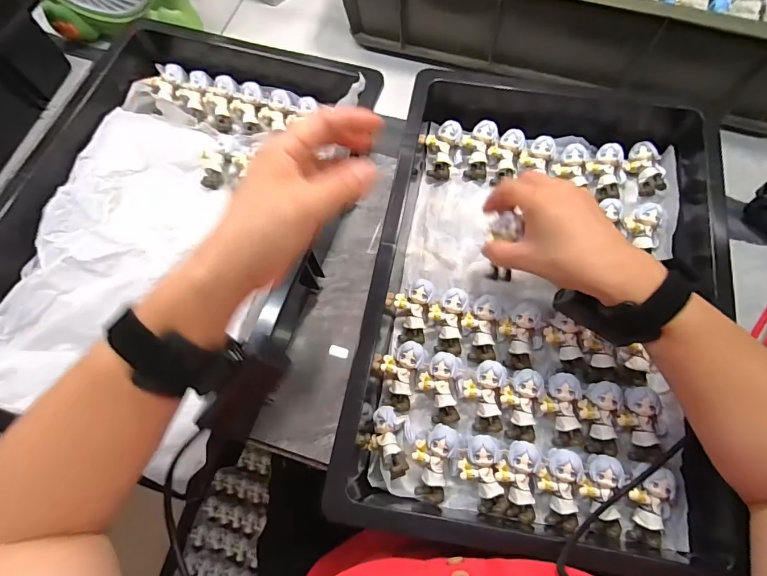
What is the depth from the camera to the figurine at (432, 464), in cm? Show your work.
Opposite edges: (441, 424), (422, 501)
Actual size parallel to the image plane ≈ 6.9 cm
Apparent size = √((441 - 422)² + (501 - 424)²) = 79 px
Focal length ≈ 410 px
Depth = focal length × actual size / apparent size = 410 × 6.9 / 79 = 35.8 cm
